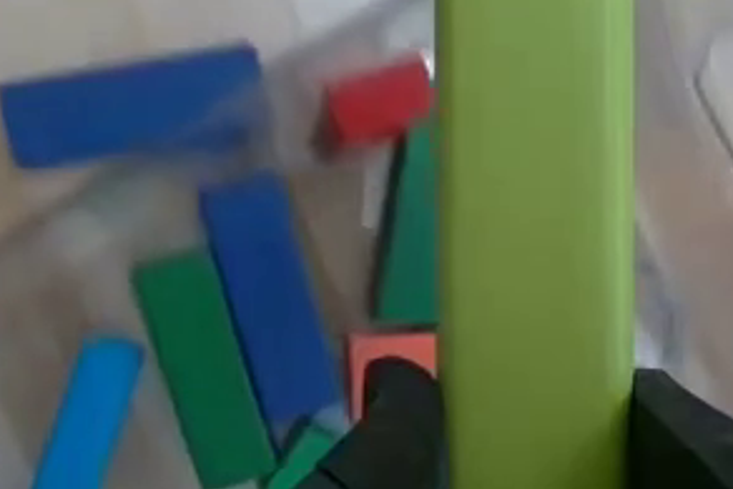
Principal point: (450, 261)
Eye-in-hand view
- Report x, y, z in cm for the green bar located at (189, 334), relative to the camera, with axes x right, y down, z forward.
= -8.3, 2.3, 24.6
